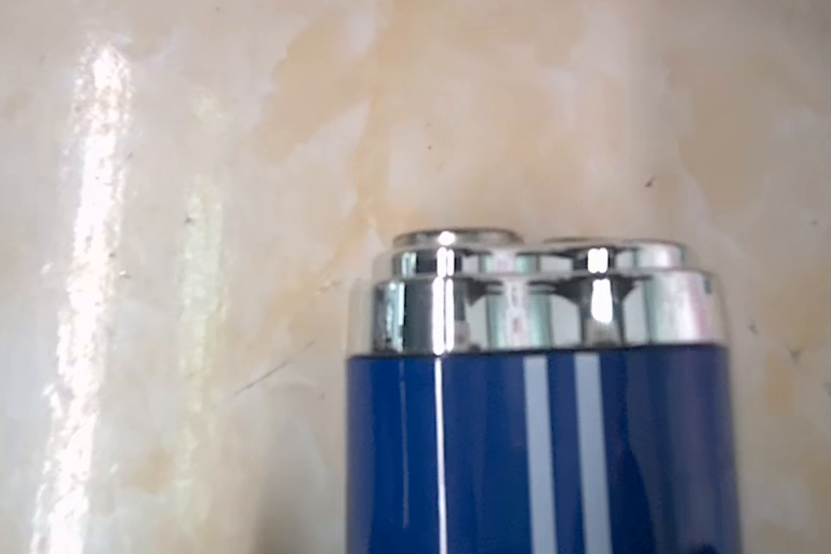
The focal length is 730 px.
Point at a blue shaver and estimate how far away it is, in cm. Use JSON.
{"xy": [541, 511], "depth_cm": 8.6}
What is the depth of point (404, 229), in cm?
12.9
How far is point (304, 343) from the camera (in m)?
0.124
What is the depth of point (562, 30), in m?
0.139
